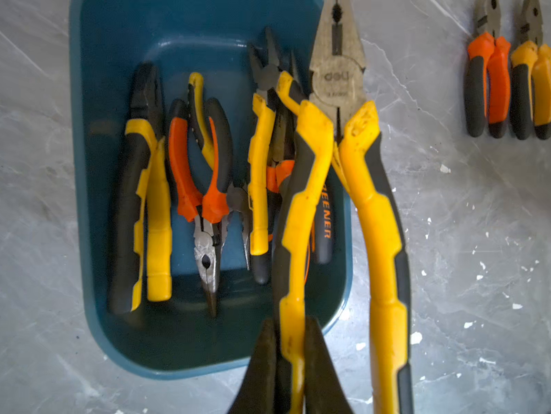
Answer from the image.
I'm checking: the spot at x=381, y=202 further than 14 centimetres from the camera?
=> No
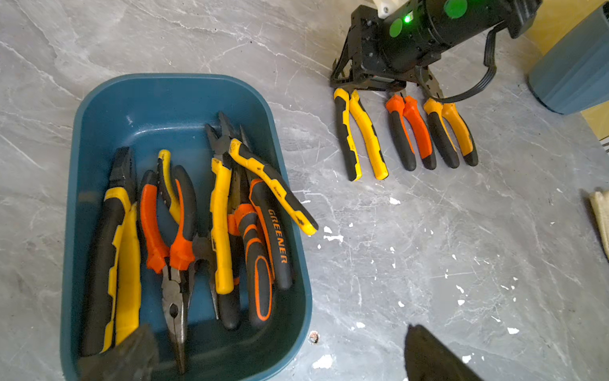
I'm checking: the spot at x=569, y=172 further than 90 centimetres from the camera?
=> No
